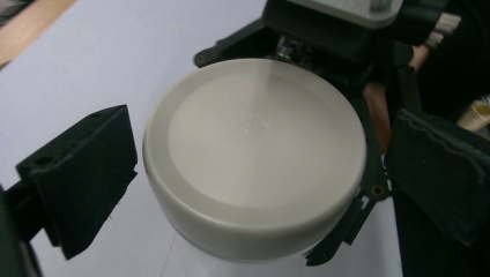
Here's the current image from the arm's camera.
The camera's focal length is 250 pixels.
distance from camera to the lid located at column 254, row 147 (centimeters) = 8
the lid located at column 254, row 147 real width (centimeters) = 7
